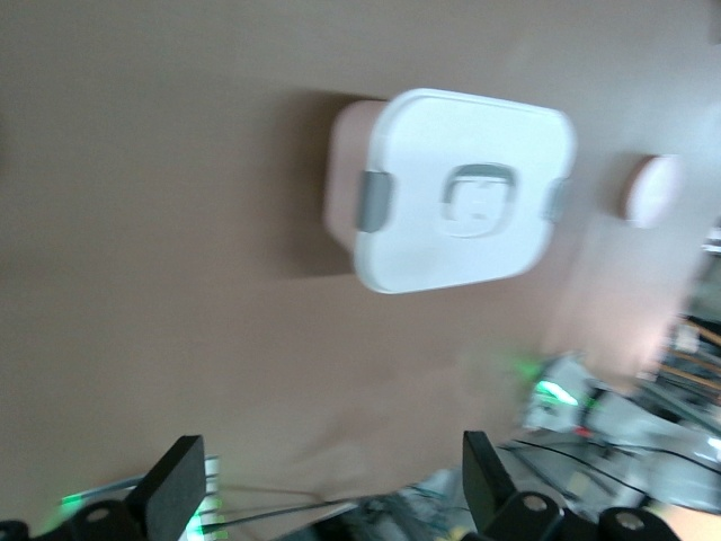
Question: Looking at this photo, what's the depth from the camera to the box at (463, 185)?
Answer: About 53.0 centimeters.

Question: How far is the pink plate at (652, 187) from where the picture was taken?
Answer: About 105.5 centimeters.

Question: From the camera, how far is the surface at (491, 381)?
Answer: About 103.9 centimeters.

